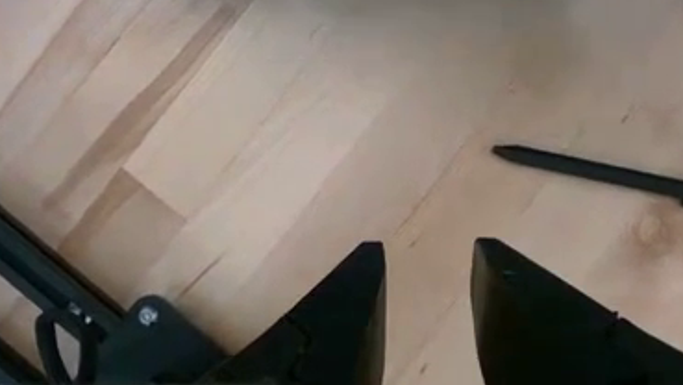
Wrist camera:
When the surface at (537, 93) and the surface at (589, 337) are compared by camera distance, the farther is the surface at (537, 93).
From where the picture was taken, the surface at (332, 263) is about 12.9 inches away.
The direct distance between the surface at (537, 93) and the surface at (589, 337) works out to 10.9 inches.
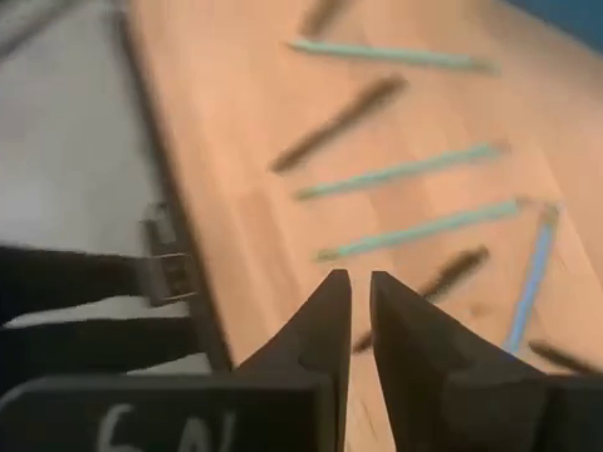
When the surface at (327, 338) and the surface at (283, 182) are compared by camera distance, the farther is the surface at (283, 182).
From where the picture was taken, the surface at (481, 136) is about 12.6 inches away.
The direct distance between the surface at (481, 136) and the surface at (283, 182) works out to 7.2 inches.
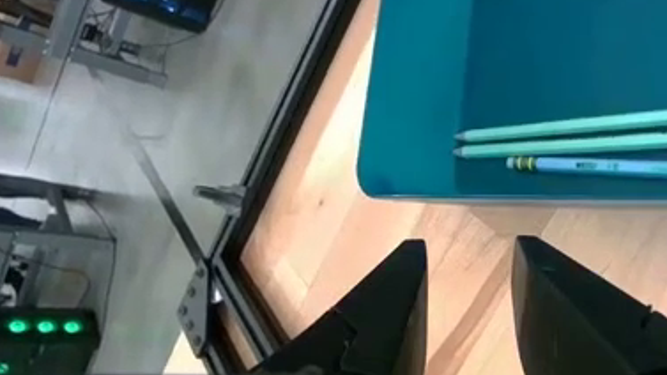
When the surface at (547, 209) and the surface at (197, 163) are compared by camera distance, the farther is the surface at (197, 163).
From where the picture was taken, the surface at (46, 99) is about 195.5 inches away.
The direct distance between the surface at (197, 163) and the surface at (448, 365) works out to 97.2 inches.
